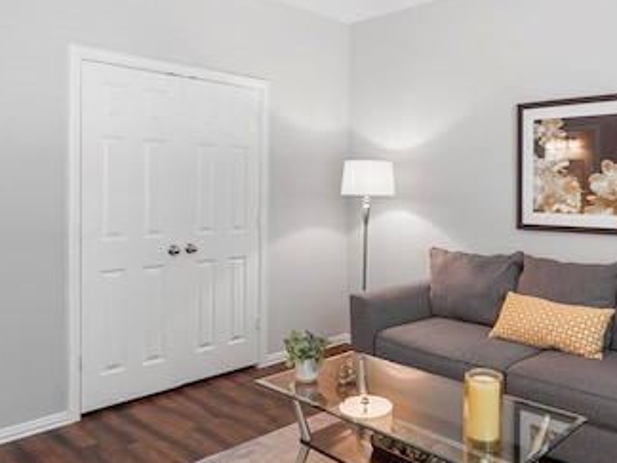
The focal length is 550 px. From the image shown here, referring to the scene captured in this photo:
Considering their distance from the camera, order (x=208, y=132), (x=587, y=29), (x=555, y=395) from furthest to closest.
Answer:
(x=208, y=132), (x=587, y=29), (x=555, y=395)

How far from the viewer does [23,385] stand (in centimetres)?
320

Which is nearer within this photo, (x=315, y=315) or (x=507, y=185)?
(x=507, y=185)

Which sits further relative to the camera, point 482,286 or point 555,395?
point 482,286

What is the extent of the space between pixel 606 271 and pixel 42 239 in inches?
120

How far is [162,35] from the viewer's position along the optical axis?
351 centimetres

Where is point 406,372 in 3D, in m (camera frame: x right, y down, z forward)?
(0.46, 0.64, 2.52)

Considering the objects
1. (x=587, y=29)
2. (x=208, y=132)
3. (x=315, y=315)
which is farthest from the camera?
(x=315, y=315)

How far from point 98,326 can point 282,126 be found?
1823 mm

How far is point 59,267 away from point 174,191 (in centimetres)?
78

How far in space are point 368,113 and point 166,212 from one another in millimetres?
1795

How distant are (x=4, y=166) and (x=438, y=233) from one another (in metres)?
2.69

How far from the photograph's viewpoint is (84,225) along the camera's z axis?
10.9 ft

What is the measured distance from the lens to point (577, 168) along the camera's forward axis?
3.10 meters

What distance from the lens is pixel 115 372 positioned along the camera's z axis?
11.5 ft

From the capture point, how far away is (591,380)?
7.56ft

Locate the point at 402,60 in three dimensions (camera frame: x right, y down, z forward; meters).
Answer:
(0.74, -1.34, 4.11)

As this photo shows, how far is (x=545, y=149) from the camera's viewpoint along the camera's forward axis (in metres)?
3.26

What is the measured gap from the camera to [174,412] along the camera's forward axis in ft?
11.2

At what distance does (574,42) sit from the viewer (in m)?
3.09

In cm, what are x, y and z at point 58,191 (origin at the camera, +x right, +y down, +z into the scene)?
(-133, -23, 320)

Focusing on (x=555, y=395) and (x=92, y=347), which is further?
(x=92, y=347)

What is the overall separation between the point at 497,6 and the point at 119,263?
9.57 ft
